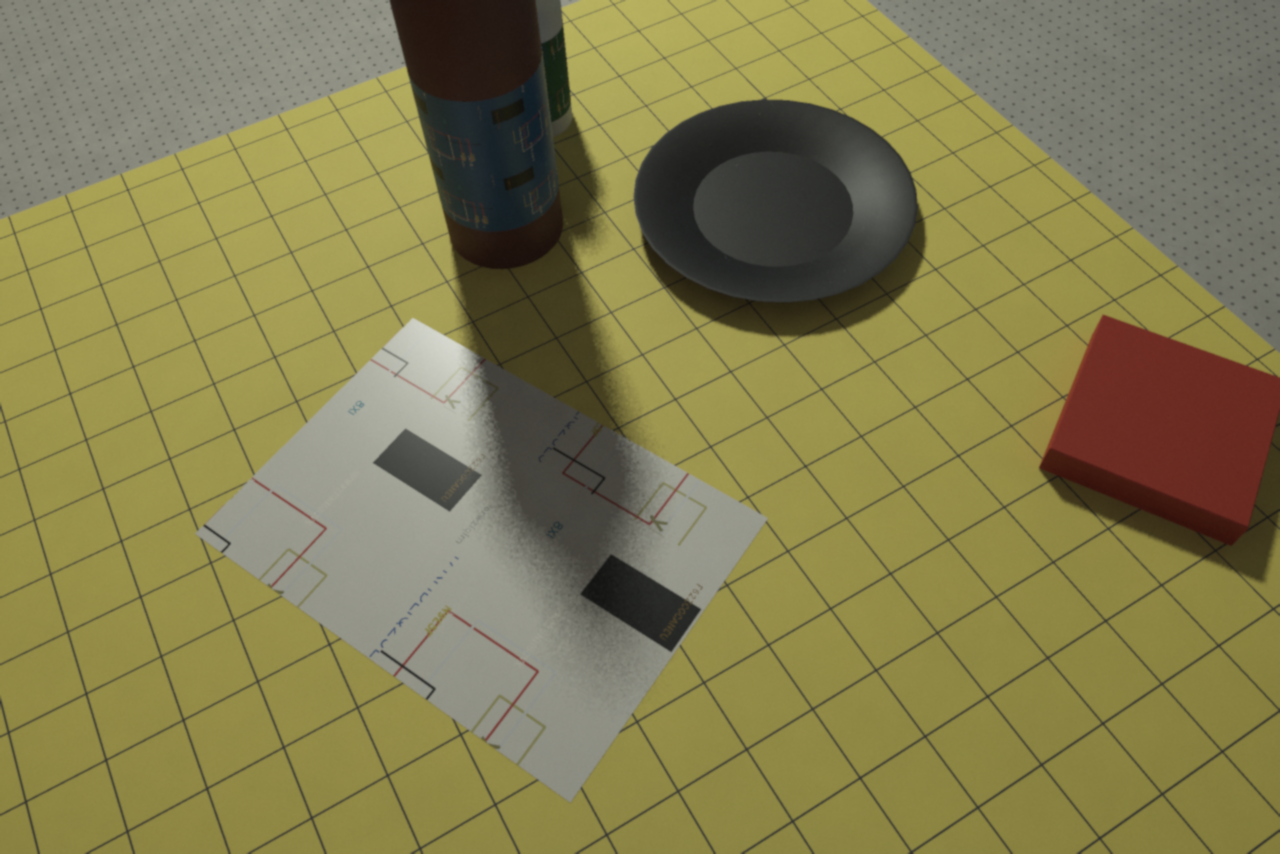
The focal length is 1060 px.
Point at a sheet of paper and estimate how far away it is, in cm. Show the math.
Position in the image: (488, 548)
Edges: (383, 667), (566, 405)
Span in pixels = √((566 - 383)² + (667 - 405)²) = 320 px
Actual span ≈ 20.8 cm
Distance = focal length × actual span / span in pixels = 1060 × 20.8 / 320 = 68.9 cm
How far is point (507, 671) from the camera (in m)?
0.620
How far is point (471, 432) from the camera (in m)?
0.712
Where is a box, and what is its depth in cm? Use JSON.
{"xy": [1167, 429], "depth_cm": 66.9}
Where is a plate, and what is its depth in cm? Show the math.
Position in the image: (775, 200)
Edges: (634, 200), (916, 200)
Span in pixels = 916 - 634 = 282 px
Actual span ≈ 21.1 cm
Distance = focal length × actual span / span in pixels = 1060 × 21.1 / 282 = 79.3 cm
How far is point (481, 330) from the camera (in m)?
0.760
